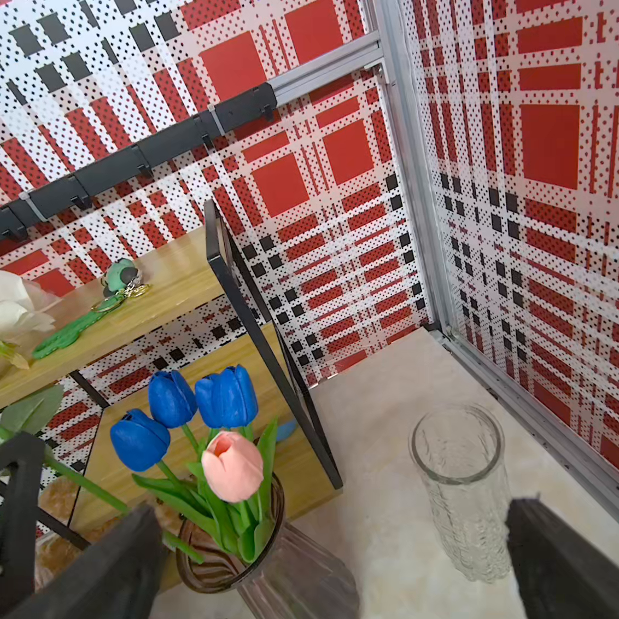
Quick one, camera's view: which side of the blue bloom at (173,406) is farther from the gripper, right or left?
Answer: left
To centre the blue bloom in view, should the wrist camera pan left or right?
Answer: left
